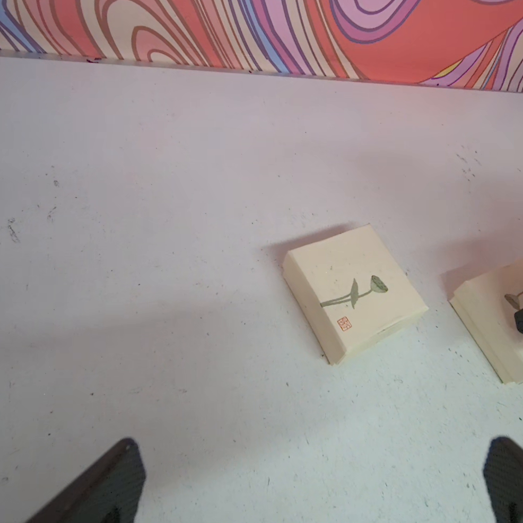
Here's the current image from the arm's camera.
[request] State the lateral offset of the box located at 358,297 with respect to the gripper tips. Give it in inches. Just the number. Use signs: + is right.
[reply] +1.4
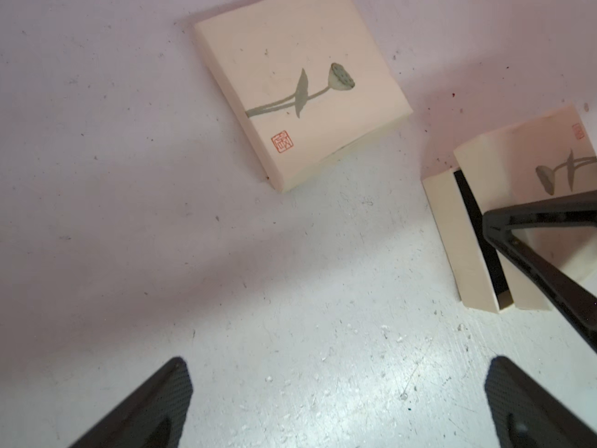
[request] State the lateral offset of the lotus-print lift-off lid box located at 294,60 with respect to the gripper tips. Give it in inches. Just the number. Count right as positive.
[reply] -0.9
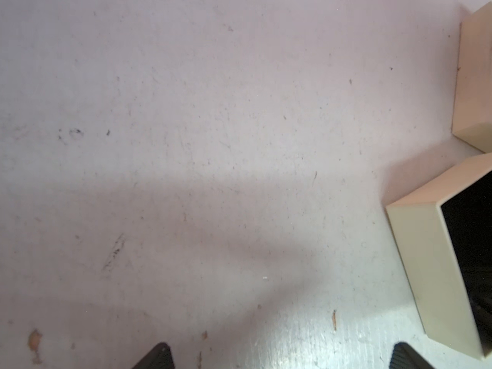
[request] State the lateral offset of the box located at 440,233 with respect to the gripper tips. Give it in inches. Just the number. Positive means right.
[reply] +3.2
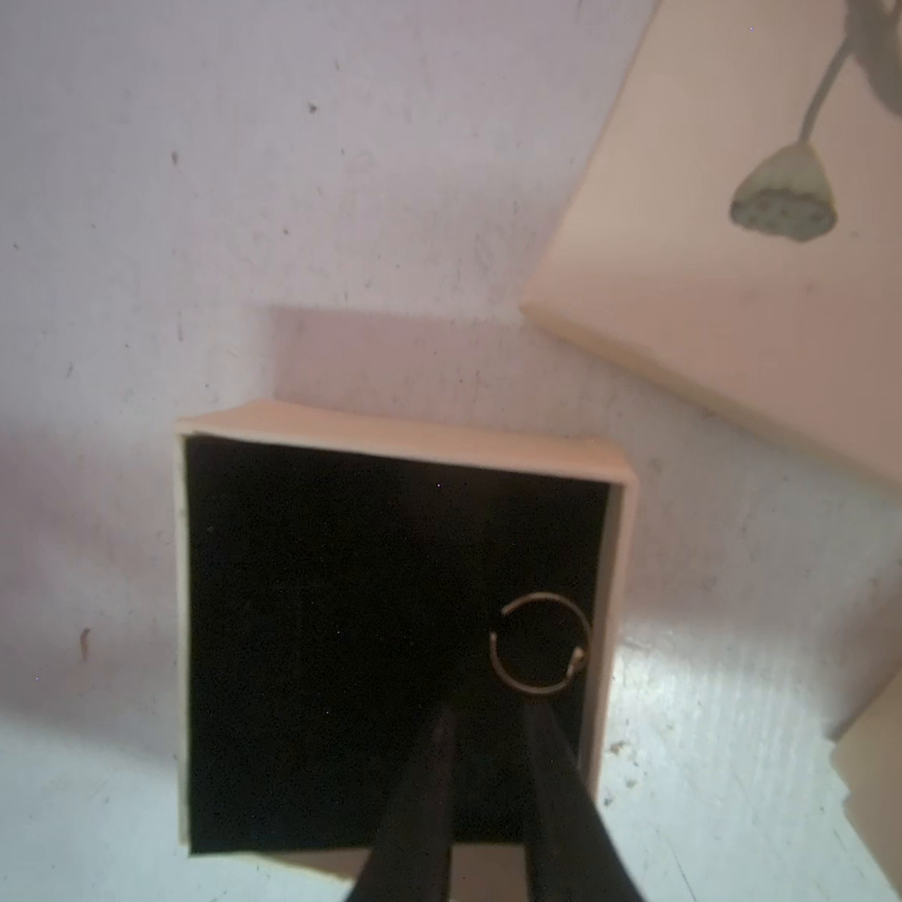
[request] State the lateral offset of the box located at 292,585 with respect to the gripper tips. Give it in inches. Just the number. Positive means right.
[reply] -1.6
